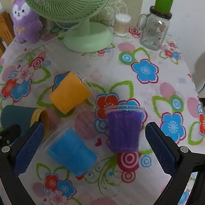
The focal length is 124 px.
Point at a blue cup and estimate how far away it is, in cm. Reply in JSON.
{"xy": [71, 151], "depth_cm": 17.4}
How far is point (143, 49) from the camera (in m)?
0.382
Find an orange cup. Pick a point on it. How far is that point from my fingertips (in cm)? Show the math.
Where the fingertips would meet: at (95, 121), depth ≈ 12.9 cm
Orange cup: at (69, 93), depth ≈ 23.6 cm
Forward = object depth − fingertip depth = 23.6 − 12.9 = 10.7 cm
Right of the fingertips ≈ -5.0 cm
Down from the fingertips ≈ -2.6 cm
Total distance = √(forward² + right² + down²) = √(10.7² + (-5.0)² + (-2.6)²) = 12.1 cm
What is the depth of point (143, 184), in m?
0.179
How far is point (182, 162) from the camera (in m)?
0.052
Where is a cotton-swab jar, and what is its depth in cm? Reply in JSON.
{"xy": [121, 24], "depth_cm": 37.9}
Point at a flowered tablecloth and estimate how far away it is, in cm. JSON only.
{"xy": [165, 75], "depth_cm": 32.3}
